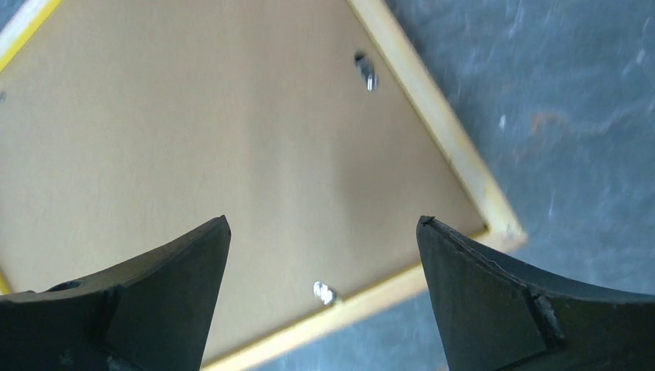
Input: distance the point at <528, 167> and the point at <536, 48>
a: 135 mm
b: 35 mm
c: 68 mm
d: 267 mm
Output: c
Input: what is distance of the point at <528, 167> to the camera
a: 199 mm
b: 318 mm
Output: a
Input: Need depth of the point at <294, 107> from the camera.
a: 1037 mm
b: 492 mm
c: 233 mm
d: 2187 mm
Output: c
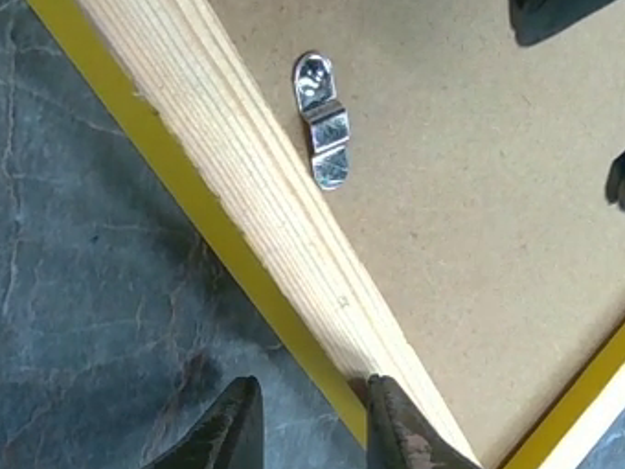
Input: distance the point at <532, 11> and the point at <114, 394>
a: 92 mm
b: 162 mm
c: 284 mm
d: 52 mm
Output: a
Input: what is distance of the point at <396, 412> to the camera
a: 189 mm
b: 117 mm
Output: b
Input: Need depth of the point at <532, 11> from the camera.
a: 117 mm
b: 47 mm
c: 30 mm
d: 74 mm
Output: a
